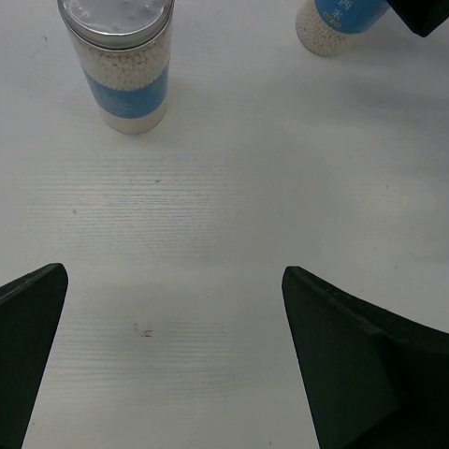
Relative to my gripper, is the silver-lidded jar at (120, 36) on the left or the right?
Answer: left
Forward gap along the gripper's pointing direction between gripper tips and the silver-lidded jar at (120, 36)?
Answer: 9.7 centimetres
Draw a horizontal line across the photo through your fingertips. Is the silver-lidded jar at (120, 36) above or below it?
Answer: above
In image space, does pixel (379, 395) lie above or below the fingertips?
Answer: below
